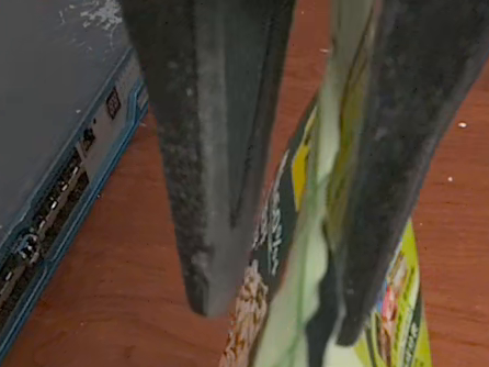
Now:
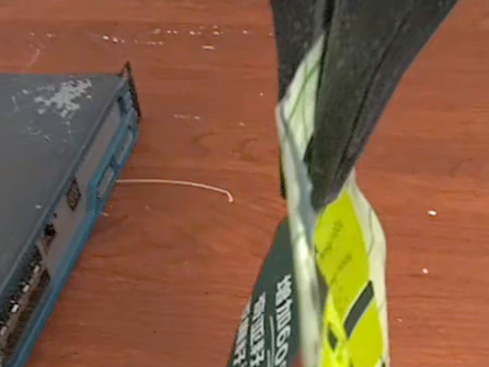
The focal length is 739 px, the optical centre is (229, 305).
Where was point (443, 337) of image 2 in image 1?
[461, 241]
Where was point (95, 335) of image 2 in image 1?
[128, 233]
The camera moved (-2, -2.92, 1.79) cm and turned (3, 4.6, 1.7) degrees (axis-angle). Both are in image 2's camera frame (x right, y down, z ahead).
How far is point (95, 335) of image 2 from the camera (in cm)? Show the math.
In image 1: (128, 233)
Lens distortion: small, but non-square pixels can throw off triangulation
Depth by eye ≈ 39.9 cm
